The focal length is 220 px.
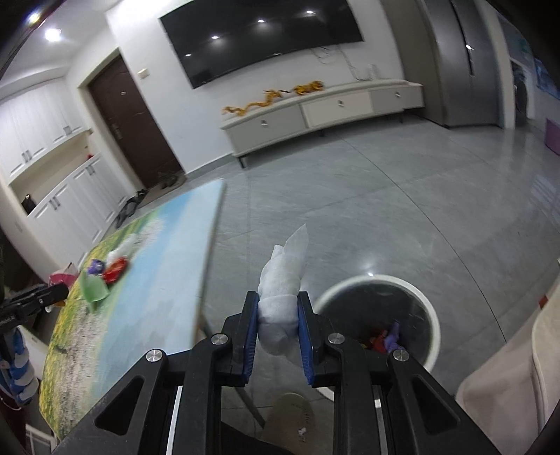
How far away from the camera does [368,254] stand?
2.438ft

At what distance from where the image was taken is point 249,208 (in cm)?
123.6

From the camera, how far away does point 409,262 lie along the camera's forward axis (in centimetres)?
65.5

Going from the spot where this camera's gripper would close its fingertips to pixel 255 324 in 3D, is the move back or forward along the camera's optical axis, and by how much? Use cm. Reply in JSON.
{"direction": "back", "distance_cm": 3.2}

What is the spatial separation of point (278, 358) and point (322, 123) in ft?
5.430

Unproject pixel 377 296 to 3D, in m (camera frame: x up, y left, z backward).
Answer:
(-0.109, -0.208, -0.400)

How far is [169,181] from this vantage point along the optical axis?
7.234 ft

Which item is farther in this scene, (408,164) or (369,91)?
(369,91)

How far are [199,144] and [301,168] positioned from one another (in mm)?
1094

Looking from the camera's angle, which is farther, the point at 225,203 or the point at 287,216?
the point at 225,203

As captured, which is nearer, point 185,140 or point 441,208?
point 441,208

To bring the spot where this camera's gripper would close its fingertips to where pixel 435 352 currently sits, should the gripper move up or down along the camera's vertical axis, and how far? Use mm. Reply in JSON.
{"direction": "down", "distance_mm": 140}

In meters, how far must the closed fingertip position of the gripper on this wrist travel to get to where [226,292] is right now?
0.761

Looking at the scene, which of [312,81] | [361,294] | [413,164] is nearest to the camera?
[361,294]

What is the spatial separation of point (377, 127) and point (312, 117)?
0.611 m

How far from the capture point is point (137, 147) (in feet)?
7.278

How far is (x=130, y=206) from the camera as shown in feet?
7.329

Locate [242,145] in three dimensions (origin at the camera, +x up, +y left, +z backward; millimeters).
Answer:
(787, 277, -1589)

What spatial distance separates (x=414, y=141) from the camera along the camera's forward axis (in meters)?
1.223

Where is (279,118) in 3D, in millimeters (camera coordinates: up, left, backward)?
(972, -25, -1470)

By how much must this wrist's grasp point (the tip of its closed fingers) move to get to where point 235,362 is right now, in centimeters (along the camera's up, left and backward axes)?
(-0.7, 1.6, 5.8)

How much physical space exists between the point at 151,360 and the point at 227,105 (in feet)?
6.559

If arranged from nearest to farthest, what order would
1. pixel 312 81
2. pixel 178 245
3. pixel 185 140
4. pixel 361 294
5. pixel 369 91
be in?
pixel 178 245 < pixel 361 294 < pixel 369 91 < pixel 312 81 < pixel 185 140

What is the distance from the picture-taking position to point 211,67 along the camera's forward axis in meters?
1.257

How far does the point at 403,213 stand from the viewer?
0.815 m

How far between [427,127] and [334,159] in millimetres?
1036

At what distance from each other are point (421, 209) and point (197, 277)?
936 mm
